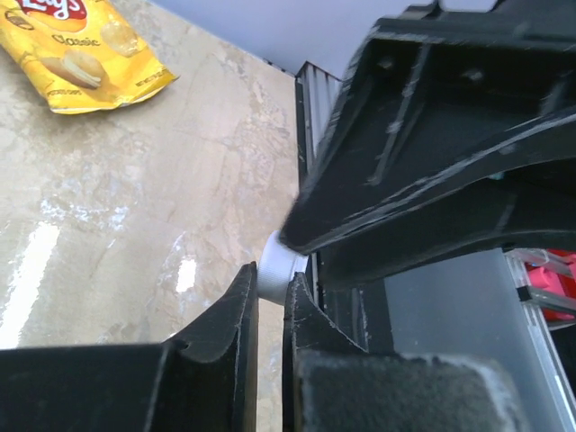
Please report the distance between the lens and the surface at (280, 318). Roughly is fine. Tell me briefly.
Depth: 41 centimeters.
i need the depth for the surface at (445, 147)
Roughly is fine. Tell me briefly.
11 centimeters from the camera.
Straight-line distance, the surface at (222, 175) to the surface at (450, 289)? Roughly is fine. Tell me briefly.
Best guess: 43 centimeters.
